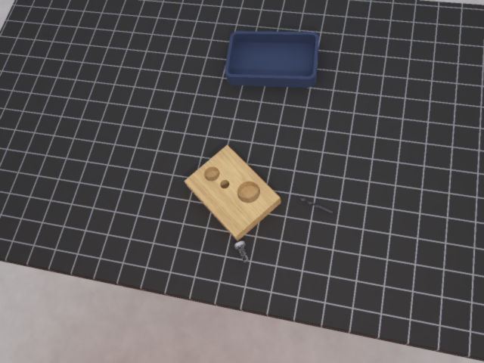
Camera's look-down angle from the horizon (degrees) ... 66
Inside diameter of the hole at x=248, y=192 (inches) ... 1.6
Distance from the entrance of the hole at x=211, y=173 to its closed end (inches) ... 0.7
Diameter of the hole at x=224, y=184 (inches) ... 0.7
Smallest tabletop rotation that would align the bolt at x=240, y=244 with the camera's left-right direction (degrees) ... 69
